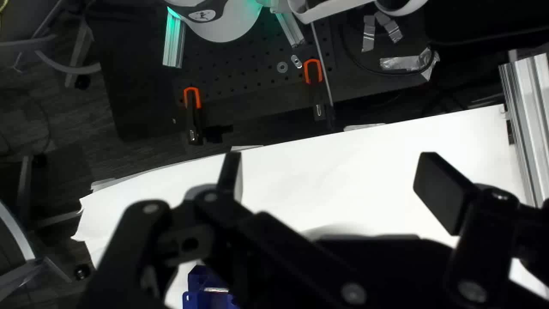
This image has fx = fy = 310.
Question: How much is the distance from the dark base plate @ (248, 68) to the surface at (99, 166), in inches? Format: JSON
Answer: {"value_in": 47.3}

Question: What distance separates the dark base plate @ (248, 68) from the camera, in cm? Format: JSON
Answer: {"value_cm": 61.2}

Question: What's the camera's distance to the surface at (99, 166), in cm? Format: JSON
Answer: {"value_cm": 149.5}

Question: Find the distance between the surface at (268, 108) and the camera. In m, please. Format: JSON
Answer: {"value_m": 0.615}

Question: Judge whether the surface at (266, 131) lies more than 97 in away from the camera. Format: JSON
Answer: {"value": false}

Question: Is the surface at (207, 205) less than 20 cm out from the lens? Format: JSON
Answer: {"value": true}

